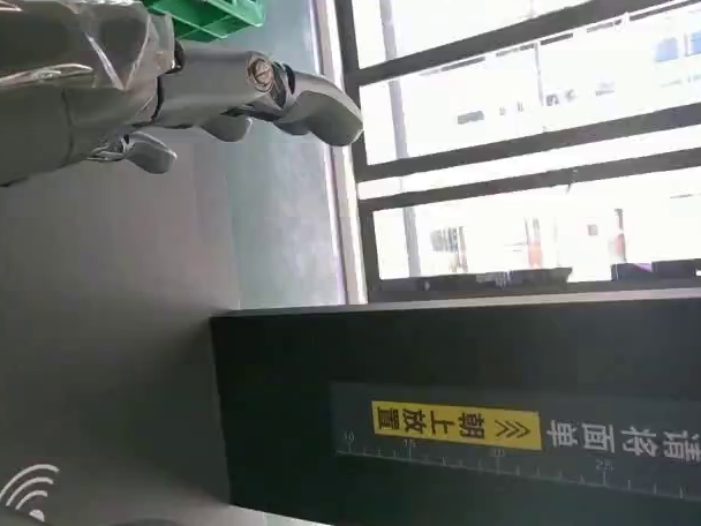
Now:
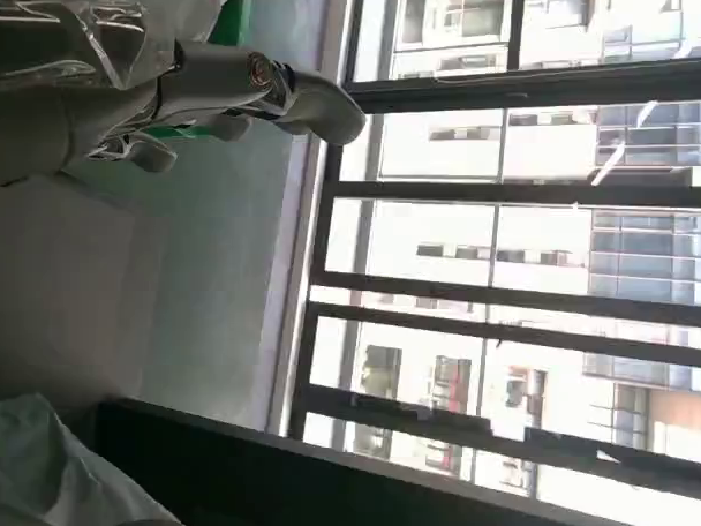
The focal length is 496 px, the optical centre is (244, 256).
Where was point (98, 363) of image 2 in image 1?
[208, 291]
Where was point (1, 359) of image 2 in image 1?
[129, 304]
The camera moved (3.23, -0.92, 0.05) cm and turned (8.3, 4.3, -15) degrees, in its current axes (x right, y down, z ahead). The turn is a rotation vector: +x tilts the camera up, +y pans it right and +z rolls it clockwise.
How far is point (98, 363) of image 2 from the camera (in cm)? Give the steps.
Same point in image 1: (208, 291)
Lens distortion: small
Corrected for the turn = (208, 291) rotated by (-8.3, -4.3, 15) degrees = (152, 348)
Disparity in x = 152 − 98 = 54 px
Pixels from centre = 152 − 244 = -92 px
Depth = (focal length × move right − pixels from centre × move ahead) ÷ disparity = (496 × 3.23 − (-92) × 0.05) ÷ 54 = (1602.08 − (-4.6)) ÷ 54 = 1606.68 ÷ 54 = 29.8 cm
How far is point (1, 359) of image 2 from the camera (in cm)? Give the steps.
Same point in image 1: (129, 304)
Lens distortion: small
Corrected for the turn = (129, 304) rotated by (-8.3, -4.3, 15) degrees = (68, 341)
Disparity in x = 68 − 1 = 67 px
Pixels from centre = 68 − 244 = -176 px
Depth = (focal length × move right − pixels from centre × move ahead) ÷ disparity = (496 × 3.23 − (-176) × 0.05) ÷ 67 = (1602.08 − (-8.8)) ÷ 67 = 1610.88 ÷ 67 = 24.0 cm
